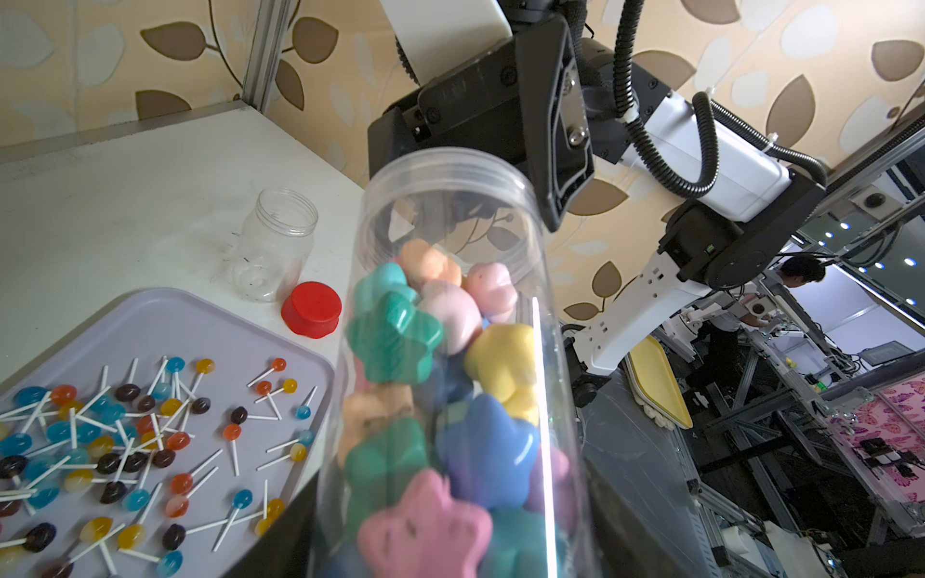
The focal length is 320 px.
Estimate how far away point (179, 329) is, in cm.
34.2
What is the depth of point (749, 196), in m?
0.321
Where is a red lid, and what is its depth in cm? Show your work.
Position in the image: (313, 304)
Opposite edges: (304, 335), (319, 283)
Span in the image = sqrt((319 - 304)**2 + (335 - 283)**2) = 54 px
Physical span ~ 6.9 cm
Distance = focal length * physical span / span in the image = 320 * 6.9 / 54 = 40.9 cm
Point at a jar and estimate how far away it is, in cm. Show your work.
Position in the image: (277, 239)
Opposite edges: (256, 300), (292, 191)
Span in the image = sqrt((292 - 256)**2 + (300 - 191)**2) = 115 px
Physical span ~ 13.8 cm
Distance = focal length * physical span / span in the image = 320 * 13.8 / 115 = 38.4 cm
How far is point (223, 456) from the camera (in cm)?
30.0
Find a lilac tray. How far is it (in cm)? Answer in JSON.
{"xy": [162, 321], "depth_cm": 33.6}
